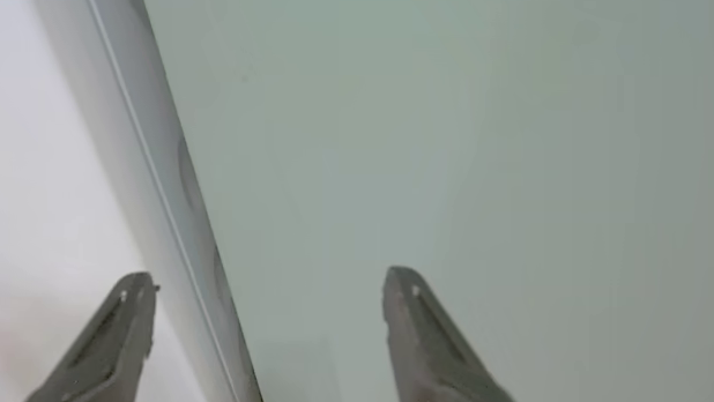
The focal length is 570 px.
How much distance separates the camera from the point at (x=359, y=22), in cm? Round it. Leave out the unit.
22
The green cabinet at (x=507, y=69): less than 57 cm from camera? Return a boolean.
True
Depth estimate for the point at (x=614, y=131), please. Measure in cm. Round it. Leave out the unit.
26
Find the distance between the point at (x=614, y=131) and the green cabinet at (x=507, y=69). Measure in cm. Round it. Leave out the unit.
6
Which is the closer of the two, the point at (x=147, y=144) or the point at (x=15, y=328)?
point at (x=147, y=144)
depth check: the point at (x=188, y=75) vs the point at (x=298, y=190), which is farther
point at (x=298, y=190)
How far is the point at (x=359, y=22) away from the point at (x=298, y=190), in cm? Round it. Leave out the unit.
8
